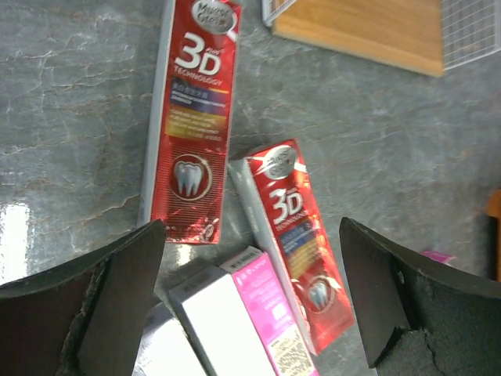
Sliding the red carton located at (270, 176) over to the pink carton located at (251, 270) would move it in the image in this vertical direction: down.
Direction to move the gripper sideways, toward the red carton located at (270, 176): right.
